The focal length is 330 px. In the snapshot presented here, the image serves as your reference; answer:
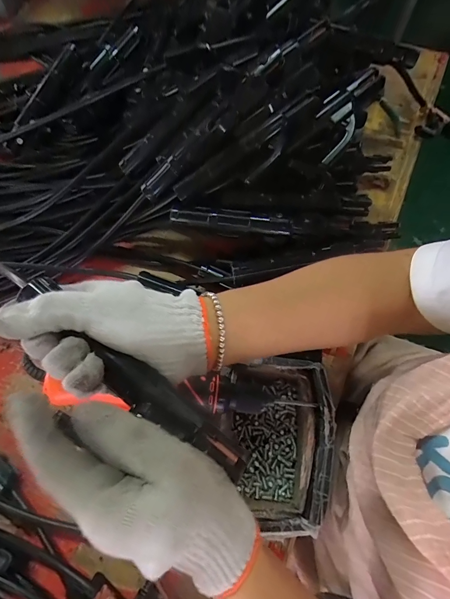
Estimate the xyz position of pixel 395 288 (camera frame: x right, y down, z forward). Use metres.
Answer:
(0.144, -0.009, 0.276)

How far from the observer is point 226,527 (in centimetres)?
18.7

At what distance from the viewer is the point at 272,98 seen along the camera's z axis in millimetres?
388

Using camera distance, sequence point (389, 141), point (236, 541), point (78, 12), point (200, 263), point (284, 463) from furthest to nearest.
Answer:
point (78, 12), point (389, 141), point (200, 263), point (284, 463), point (236, 541)

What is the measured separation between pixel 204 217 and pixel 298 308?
20.8 centimetres

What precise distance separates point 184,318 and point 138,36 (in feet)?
1.83

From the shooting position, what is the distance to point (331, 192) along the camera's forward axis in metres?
0.42

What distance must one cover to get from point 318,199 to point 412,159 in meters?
0.26

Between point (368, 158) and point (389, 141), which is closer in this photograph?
point (368, 158)

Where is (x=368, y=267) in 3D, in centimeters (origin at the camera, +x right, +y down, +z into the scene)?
(12.8, -2.8, 29.0)

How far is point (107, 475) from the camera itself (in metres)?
0.18

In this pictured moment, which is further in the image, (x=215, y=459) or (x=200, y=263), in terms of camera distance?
(x=200, y=263)

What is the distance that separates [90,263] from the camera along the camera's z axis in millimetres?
486

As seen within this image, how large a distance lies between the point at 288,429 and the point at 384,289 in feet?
0.67

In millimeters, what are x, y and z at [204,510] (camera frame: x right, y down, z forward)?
(-12, 118, 183)

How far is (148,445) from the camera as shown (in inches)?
7.23

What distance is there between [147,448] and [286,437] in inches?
9.66

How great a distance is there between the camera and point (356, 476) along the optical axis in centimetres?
27.6

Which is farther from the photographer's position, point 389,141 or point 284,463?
point 389,141

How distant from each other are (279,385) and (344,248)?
18.9 cm

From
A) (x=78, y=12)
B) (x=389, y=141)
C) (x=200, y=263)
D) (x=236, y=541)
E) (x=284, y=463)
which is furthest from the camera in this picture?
(x=78, y=12)

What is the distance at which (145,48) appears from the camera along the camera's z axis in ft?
1.77

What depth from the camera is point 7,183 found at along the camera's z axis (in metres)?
0.52
